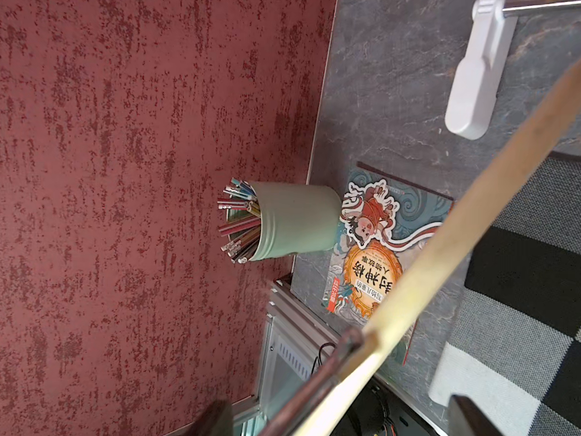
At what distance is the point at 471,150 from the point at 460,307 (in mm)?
177

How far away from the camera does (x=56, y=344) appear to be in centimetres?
52.1

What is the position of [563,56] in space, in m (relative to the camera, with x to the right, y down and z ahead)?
(0.266, -0.146, 0.290)

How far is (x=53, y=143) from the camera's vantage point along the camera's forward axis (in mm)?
450

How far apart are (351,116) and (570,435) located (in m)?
0.460

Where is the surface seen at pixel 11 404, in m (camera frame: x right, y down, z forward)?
(-0.385, 0.246, 0.513)

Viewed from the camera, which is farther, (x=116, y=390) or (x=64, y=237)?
(x=116, y=390)

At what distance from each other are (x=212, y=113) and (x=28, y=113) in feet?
0.709

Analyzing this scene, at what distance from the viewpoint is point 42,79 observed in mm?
426

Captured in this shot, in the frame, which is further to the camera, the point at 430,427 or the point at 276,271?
the point at 276,271

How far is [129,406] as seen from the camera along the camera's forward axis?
619 mm

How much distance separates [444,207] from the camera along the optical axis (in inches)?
15.32

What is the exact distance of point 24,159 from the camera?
43.9 cm

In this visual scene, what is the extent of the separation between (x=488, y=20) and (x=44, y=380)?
718 millimetres

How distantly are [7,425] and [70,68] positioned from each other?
0.470 meters

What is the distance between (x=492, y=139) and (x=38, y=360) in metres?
0.663

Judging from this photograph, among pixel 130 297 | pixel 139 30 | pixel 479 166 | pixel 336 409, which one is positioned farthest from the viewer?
pixel 130 297

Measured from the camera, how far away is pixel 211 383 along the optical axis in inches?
28.05

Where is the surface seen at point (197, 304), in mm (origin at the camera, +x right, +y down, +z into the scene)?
(-166, 149, 632)

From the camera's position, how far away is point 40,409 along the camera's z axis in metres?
0.538

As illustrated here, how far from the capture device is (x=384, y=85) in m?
0.466

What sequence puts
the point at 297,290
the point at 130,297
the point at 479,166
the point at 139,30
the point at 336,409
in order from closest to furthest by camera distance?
the point at 336,409 → the point at 479,166 → the point at 139,30 → the point at 130,297 → the point at 297,290

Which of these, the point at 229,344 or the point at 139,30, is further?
the point at 229,344
